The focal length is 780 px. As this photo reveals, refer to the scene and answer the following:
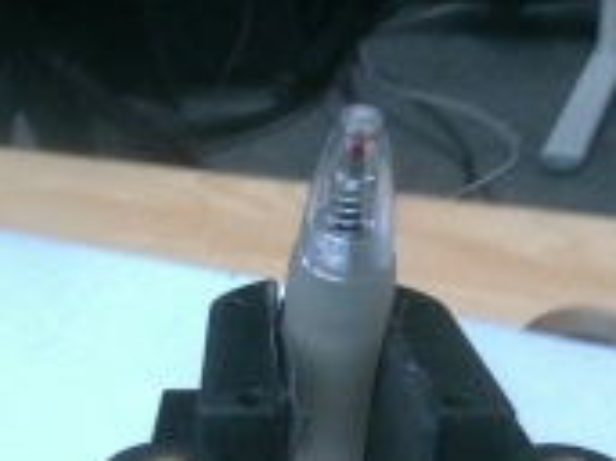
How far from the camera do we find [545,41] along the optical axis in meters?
1.749

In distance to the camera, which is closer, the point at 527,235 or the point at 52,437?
the point at 52,437

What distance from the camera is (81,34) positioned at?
5.208 ft

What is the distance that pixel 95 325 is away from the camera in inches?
13.96

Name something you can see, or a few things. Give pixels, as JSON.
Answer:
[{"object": "clear pen", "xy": [336, 347]}]

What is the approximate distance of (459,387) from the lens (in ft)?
0.260

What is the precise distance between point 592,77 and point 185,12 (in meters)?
0.779

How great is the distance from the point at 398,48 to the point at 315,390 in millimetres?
1827

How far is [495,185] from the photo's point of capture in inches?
55.20

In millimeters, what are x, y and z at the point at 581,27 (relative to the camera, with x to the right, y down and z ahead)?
(576, -427, 1767)

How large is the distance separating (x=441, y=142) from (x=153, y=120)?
59.4 centimetres

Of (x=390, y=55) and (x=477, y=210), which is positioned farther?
(x=390, y=55)

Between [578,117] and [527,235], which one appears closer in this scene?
[527,235]

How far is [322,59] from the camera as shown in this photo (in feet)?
5.743

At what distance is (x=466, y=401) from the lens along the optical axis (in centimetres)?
7.7

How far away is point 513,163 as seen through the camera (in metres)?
1.437

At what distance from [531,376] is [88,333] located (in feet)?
0.635

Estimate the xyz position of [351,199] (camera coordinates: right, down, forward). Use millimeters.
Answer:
(4, -3, 85)
